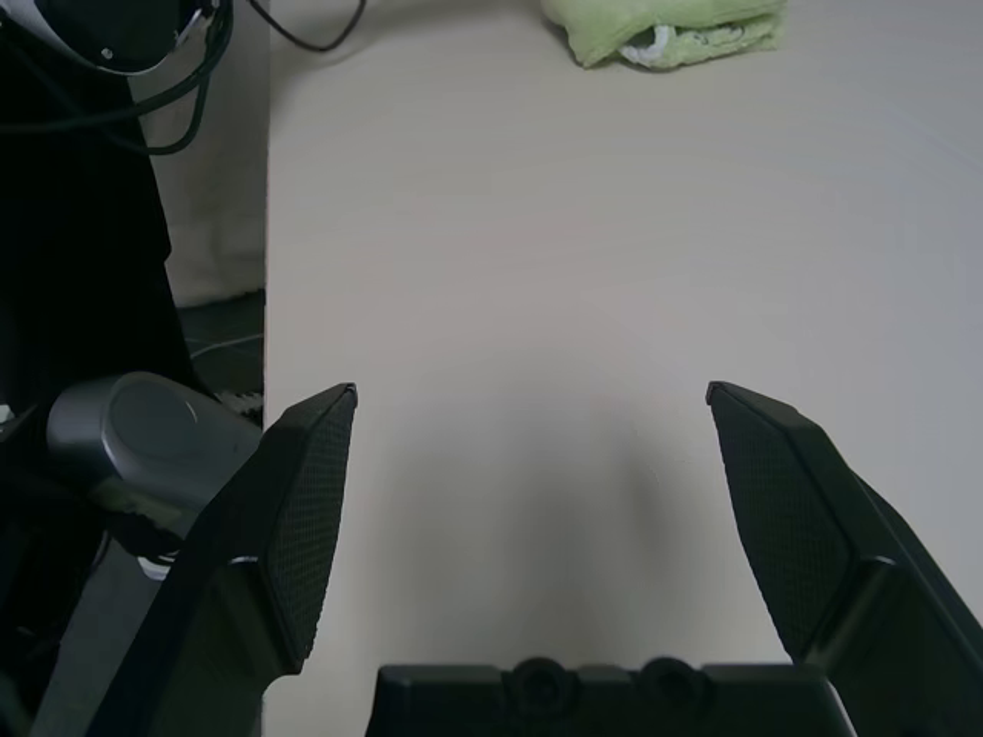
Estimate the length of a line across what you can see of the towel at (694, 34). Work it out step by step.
True size ≈ 13.8 cm
Opposite edges: (569, 34), (779, 34)
Size in the image = 779 - 569 = 210 px
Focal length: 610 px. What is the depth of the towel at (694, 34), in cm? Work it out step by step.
Depth = focal length · true size / size in the image = 610 · 13.8 / 210 = 40.1 cm
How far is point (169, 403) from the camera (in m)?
0.394
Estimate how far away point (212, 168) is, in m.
1.031
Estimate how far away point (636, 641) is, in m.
0.181
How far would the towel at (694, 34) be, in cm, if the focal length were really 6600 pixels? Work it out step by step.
Depth = focal length · true size / size in the image = 6600 · 13.8 / 210 = 433.7 cm
